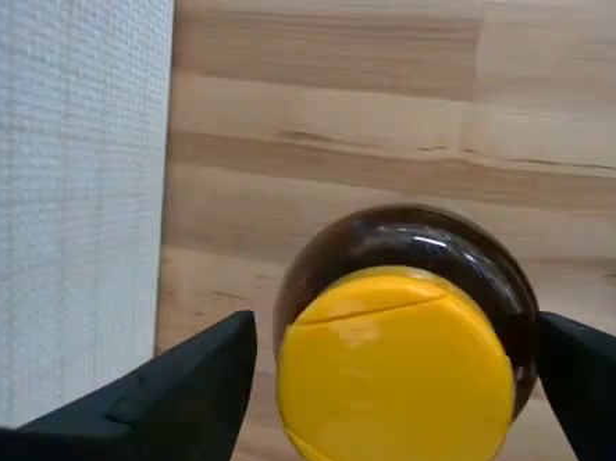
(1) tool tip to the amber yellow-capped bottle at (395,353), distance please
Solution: It's 3 centimetres.
